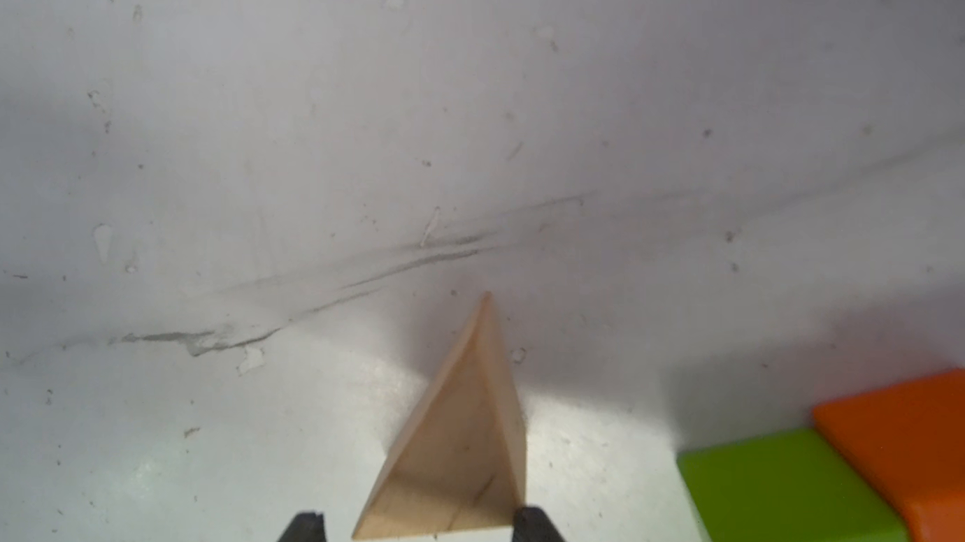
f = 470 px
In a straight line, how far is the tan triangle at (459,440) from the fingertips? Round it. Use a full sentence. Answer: From the fingertips, the distance to the tan triangle at (459,440) comes to 0.02 meters.
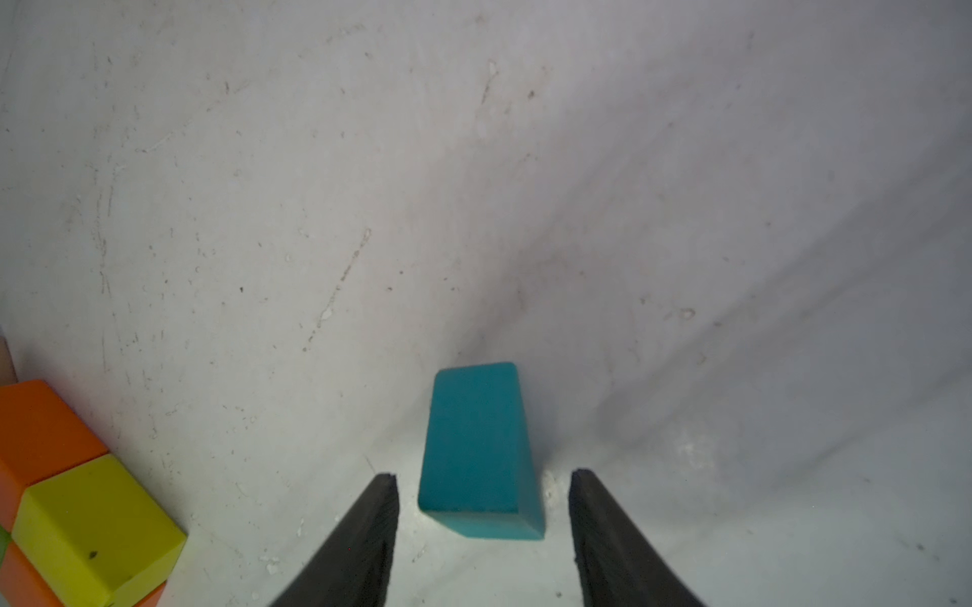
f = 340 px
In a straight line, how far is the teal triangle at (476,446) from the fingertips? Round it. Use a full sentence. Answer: From the fingertips, the distance to the teal triangle at (476,446) comes to 0.01 meters.
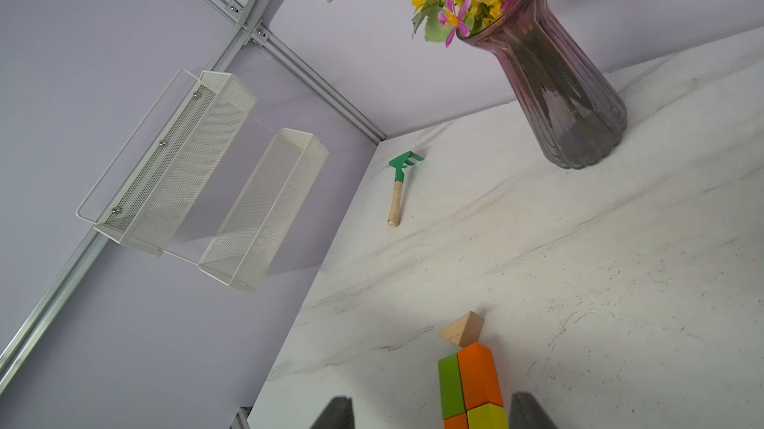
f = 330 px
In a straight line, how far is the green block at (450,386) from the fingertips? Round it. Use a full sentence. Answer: From the fingertips, the distance to the green block at (450,386) comes to 0.30 meters.
